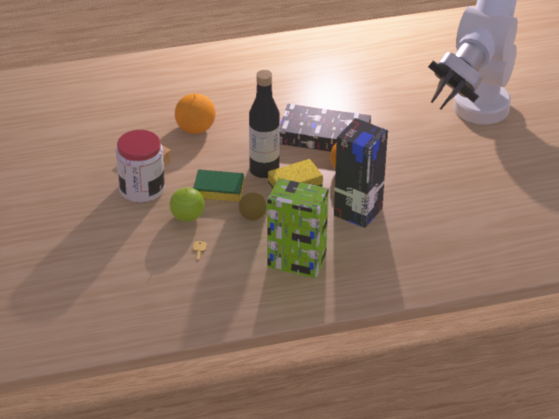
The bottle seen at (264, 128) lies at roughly 2.81 m from the camera.
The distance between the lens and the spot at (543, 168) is 2.92 m.
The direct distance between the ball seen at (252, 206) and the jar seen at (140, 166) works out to 0.23 m.
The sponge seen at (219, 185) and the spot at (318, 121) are 0.27 m apart.
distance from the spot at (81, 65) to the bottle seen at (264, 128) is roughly 0.57 m
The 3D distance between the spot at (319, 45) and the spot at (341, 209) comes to 0.58 m.
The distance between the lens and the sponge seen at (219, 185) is 2.83 m.
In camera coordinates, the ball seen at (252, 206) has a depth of 2.76 m.
